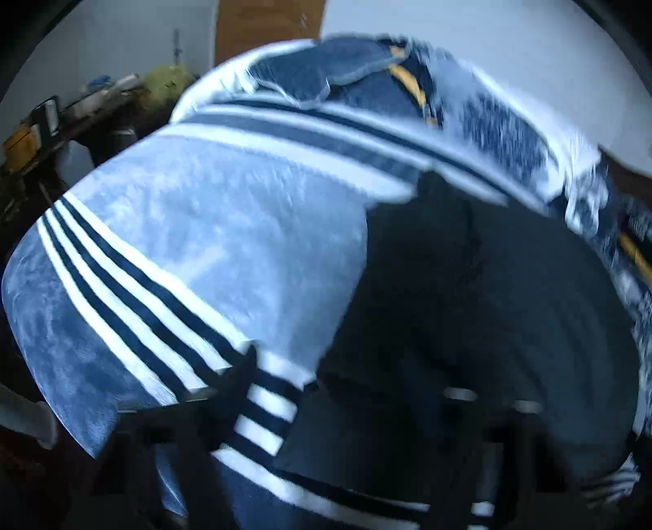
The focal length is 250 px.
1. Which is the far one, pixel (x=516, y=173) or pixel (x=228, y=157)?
pixel (x=516, y=173)
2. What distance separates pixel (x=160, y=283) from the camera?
0.181m
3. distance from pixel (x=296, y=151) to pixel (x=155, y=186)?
0.222m
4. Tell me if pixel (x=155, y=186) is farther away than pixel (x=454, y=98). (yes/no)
no
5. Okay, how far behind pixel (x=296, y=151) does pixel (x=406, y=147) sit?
0.103m
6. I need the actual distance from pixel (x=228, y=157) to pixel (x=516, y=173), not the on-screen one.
0.827m
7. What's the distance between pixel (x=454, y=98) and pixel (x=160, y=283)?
0.919m
